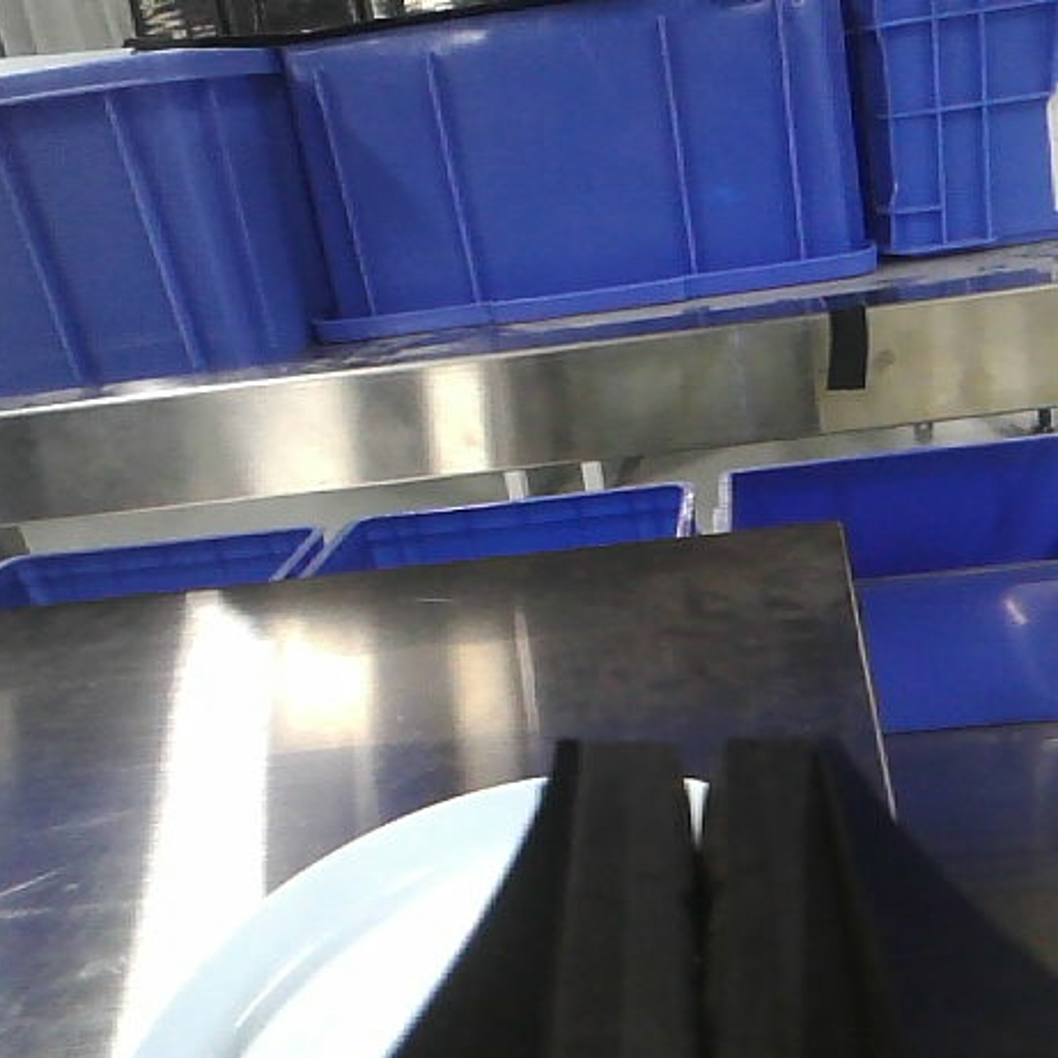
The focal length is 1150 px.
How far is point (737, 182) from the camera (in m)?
0.670
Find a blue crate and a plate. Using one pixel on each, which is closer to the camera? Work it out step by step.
Blue crate: at (1040, 574), depth: about 104.7 cm
Plate: at (310, 992), depth: about 29.5 cm
Comparison: 29.5 < 104.7
Closer: plate
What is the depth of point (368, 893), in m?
0.322
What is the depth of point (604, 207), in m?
0.679
